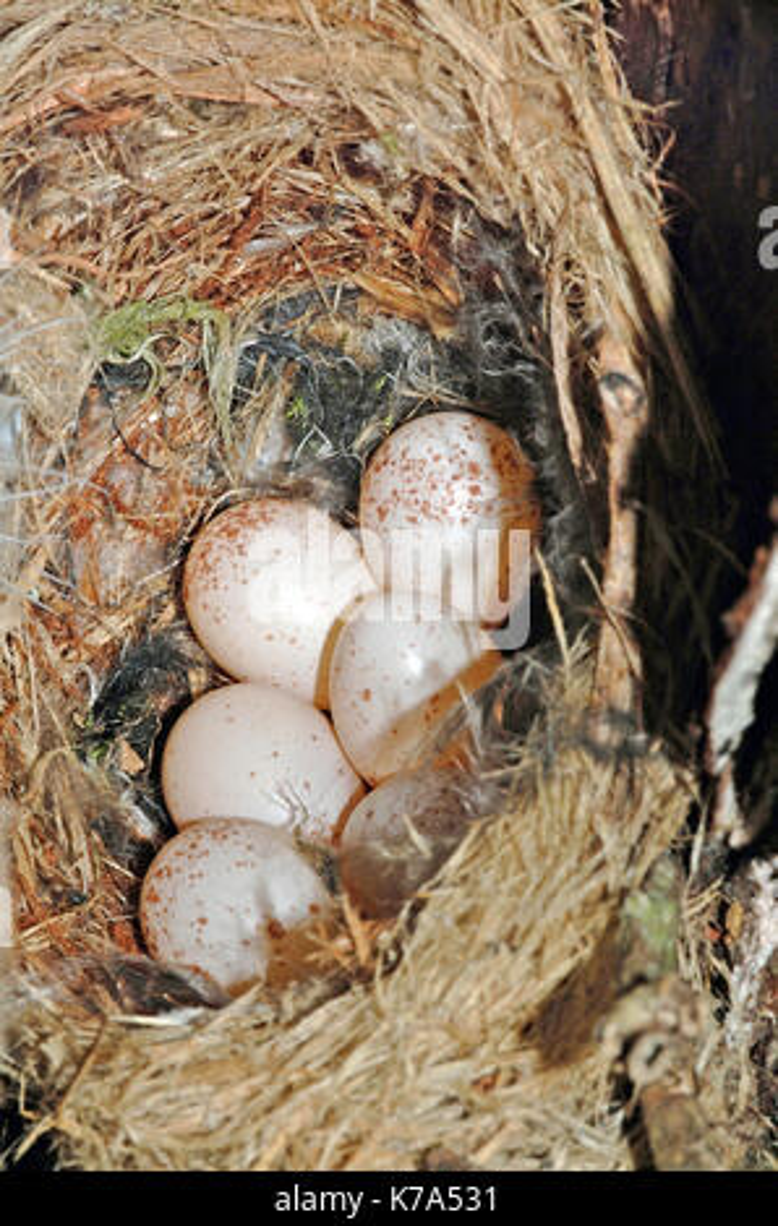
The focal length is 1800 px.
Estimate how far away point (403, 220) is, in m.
0.129
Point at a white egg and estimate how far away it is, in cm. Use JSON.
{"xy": [272, 593], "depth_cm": 12.7}
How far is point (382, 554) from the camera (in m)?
0.129
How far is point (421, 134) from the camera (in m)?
0.119
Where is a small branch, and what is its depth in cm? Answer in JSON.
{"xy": [622, 530], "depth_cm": 10.6}
